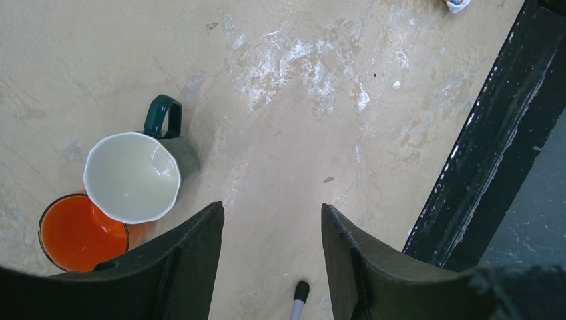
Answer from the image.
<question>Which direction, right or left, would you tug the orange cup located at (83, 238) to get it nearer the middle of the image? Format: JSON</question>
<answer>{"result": "right"}</answer>
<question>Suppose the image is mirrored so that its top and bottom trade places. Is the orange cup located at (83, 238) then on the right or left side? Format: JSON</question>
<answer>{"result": "left"}</answer>
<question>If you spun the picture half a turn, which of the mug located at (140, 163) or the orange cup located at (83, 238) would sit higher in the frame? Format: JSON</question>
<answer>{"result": "the orange cup"}</answer>
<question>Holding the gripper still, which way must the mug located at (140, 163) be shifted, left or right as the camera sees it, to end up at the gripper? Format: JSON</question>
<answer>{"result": "right"}</answer>
